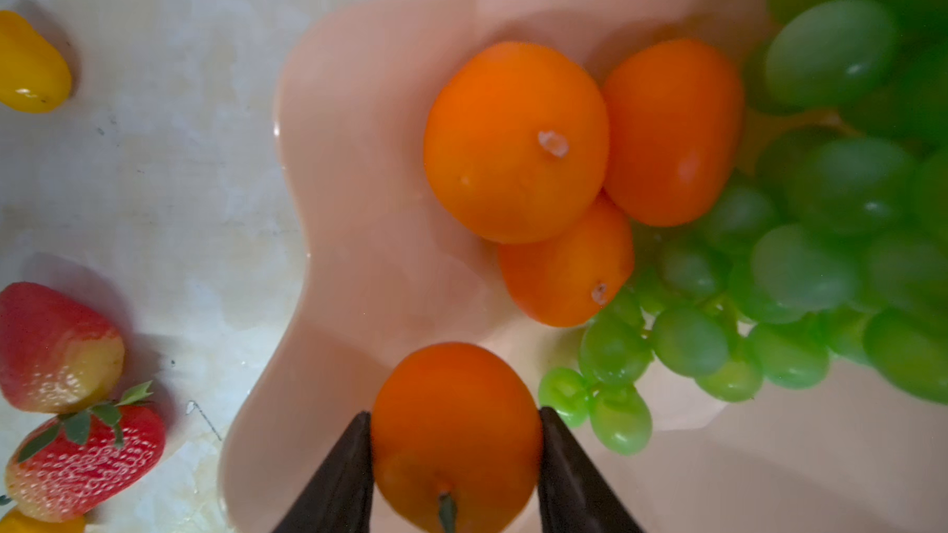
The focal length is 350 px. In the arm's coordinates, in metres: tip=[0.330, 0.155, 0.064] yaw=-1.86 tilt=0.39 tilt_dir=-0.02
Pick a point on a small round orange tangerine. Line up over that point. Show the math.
Small round orange tangerine: pixel (515, 142)
Spot straight below the gripper: (458, 433)
Error right in the picture: about 0.014 m
Error up in the picture: about 0.070 m
Picture right, in the arm's axes = (cos(yaw), sin(yaw)) = (cos(-1.86), sin(-1.86)) = (-0.285, -0.958)
Picture up, in the arm's axes = (-sin(yaw), cos(yaw)) = (0.958, -0.285)
Move = error right * picture right + error up * picture up = 0.014 * (-0.285, -0.958) + 0.070 * (0.958, -0.285) = (0.063, -0.033) m
Goal = tip + move = (0.330, 0.155) + (0.063, -0.033) = (0.393, 0.122) m
Length of the move = sqrt(0.063^2 + (-0.033)^2) = 0.071 m
Already lined up (within 0.02 m)? 0.071 >= 0.02, so no
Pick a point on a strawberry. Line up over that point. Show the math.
Strawberry: pixel (57, 345)
Spot straight below the gripper: (458, 433)
Error right in the picture: about -0.165 m
Error up in the picture: about 0.003 m
Picture right, in the arm's axes = (cos(yaw), sin(yaw)) = (cos(-1.86), sin(-1.86)) = (-0.285, -0.958)
Picture up, in the arm's axes = (-sin(yaw), cos(yaw)) = (0.958, -0.285)
Move = error right * picture right + error up * picture up = -0.165 * (-0.285, -0.958) + 0.003 * (0.958, -0.285) = (0.050, 0.157) m
Goal = tip + move = (0.330, 0.155) + (0.050, 0.157) = (0.380, 0.312) m
Length of the move = sqrt(0.050^2 + 0.157^2) = 0.165 m
Already lined up (within 0.02 m)? 0.165 >= 0.02, so no
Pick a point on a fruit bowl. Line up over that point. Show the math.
Fruit bowl: pixel (816, 472)
Spot straight below the gripper: (458, 433)
Error right in the picture: about 0.125 m
Error up in the picture: about -0.033 m
Picture right, in the arm's axes = (cos(yaw), sin(yaw)) = (cos(-1.86), sin(-1.86)) = (-0.285, -0.958)
Picture up, in the arm's axes = (-sin(yaw), cos(yaw)) = (0.958, -0.285)
Move = error right * picture right + error up * picture up = 0.125 * (-0.285, -0.958) + (-0.033) * (0.958, -0.285) = (-0.067, -0.110) m
Goal = tip + move = (0.330, 0.155) + (-0.067, -0.110) = (0.263, 0.045) m
Length of the move = sqrt((-0.067)^2 + (-0.110)^2) = 0.129 m
Already lined up (within 0.02 m)? 0.129 >= 0.02, so no
